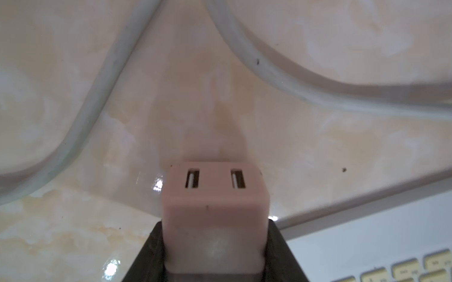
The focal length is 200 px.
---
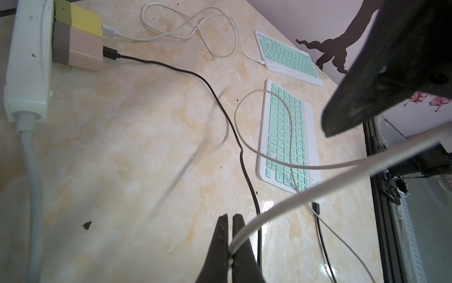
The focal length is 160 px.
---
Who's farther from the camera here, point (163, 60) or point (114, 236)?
point (163, 60)

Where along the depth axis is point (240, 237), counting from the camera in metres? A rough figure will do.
0.07

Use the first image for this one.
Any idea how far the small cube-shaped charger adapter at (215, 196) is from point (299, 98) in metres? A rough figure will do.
0.05

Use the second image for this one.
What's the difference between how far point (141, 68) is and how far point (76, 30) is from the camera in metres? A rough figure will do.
0.06

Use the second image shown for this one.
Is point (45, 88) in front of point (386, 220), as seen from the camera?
Yes

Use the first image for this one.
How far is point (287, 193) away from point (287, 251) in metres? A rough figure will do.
0.03

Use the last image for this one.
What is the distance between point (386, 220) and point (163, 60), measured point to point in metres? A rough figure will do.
0.58

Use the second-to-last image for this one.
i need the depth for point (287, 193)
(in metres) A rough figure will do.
0.10

